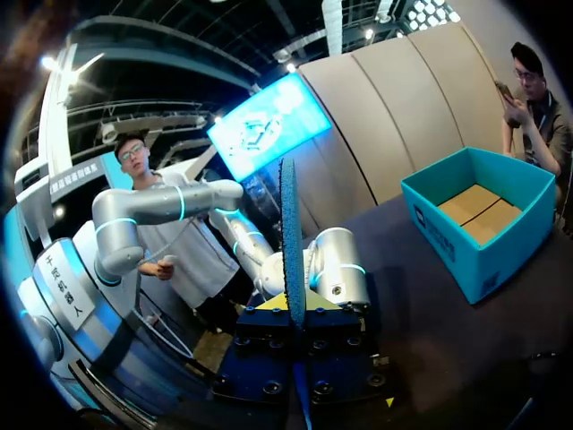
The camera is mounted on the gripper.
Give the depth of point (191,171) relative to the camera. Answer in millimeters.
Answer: 2243 mm
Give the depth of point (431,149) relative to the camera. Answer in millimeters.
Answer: 1618 mm
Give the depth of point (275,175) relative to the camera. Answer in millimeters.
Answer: 2167 mm
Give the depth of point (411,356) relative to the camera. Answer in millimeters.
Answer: 212 mm
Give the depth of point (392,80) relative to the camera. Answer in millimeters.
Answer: 1396 mm
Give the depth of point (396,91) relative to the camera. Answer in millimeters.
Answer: 1453 mm
